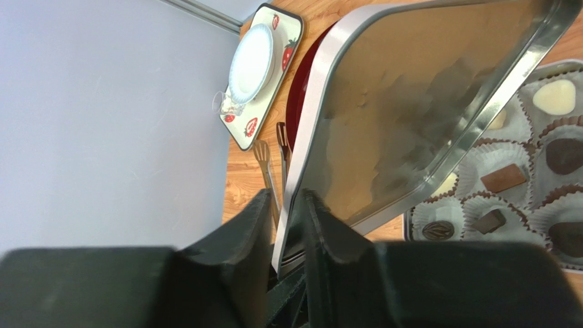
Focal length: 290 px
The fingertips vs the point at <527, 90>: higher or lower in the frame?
Lower.
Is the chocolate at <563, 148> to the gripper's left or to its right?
Right.
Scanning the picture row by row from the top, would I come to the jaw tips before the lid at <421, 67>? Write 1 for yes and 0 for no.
0.
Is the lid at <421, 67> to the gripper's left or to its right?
Right.
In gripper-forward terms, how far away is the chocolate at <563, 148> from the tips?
Approximately 10.2 centimetres.
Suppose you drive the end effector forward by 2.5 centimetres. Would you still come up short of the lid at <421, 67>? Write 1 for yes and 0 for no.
1
